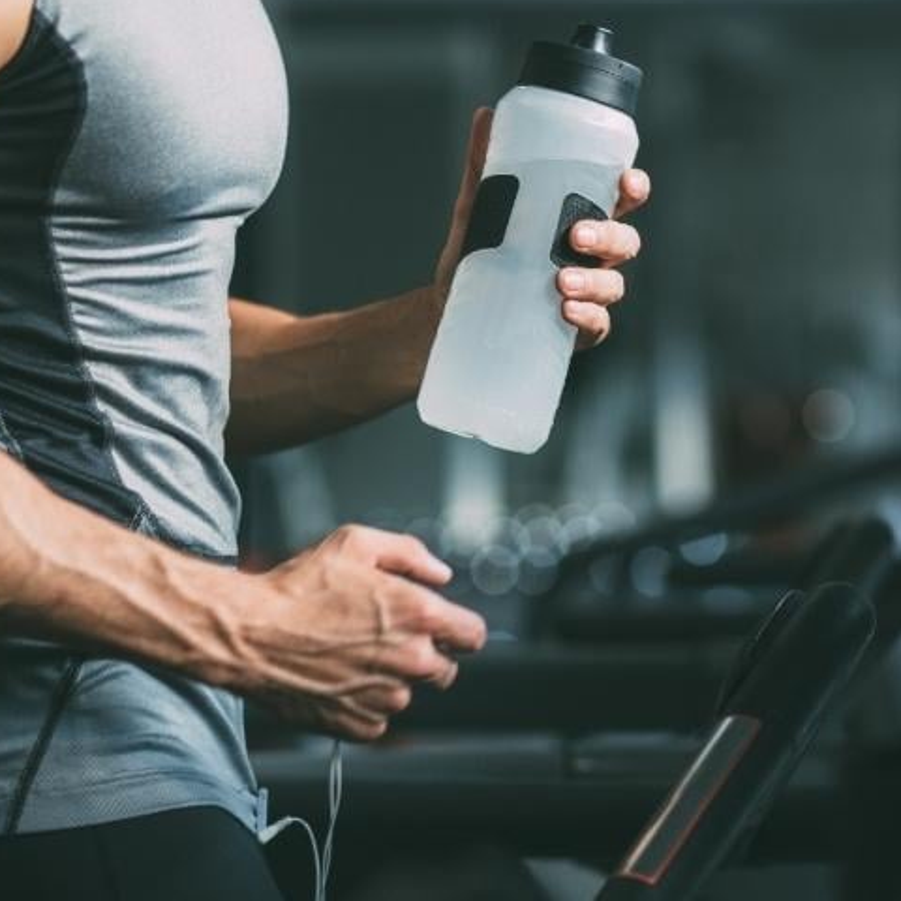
[request] What's the distance between the water bottle seen at 532,243 and the black bottle cap seen at 584,70? Report lengths in feet.
[reply] Around 0.3 feet.
[request] Give me the range from the camera to the water bottle seen at 532,243. Report lengths in feet.
[reply] Around 5.8 feet.
[request] Depth of point 430,624 from the viewer? Report lengths in feet.
[reply] Around 5.3 feet.
[request] Is the black bottle cap more than 10 feet from where the picture was taken?
[reply] No.
[request] distance from camera to point 4,353? Report lengths in feet.
[reply] Around 5.5 feet.
